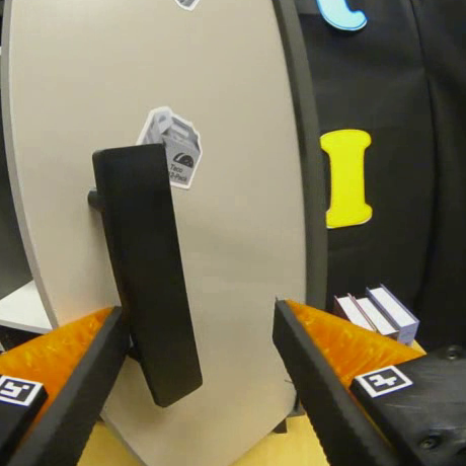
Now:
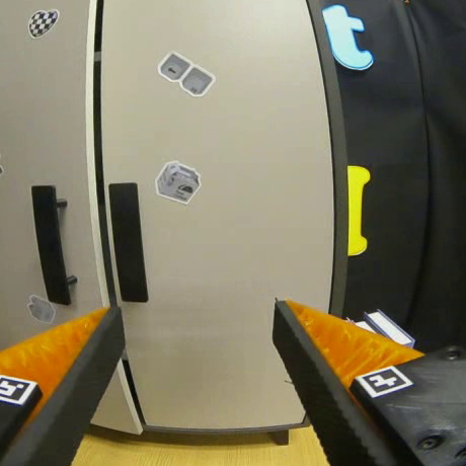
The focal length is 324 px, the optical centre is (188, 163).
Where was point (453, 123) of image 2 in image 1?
[455, 84]
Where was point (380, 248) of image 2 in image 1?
[385, 217]
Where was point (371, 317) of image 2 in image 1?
[373, 294]
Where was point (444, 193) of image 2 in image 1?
[450, 159]
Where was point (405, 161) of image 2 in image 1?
[408, 124]
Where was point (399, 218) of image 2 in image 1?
[405, 184]
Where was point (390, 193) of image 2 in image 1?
[393, 158]
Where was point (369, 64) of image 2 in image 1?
[362, 24]
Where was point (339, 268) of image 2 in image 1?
[317, 245]
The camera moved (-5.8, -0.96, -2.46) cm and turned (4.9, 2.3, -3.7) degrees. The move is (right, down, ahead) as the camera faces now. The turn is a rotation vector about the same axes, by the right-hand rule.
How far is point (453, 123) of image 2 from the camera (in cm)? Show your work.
Match in image 1: (455, 84)
Lens distortion: too large to triangulate
Depth by eye ~ 74.4 cm
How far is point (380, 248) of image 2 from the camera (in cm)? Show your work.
Match in image 1: (385, 217)
Lens distortion: too large to triangulate
Depth by eye ~ 85.1 cm
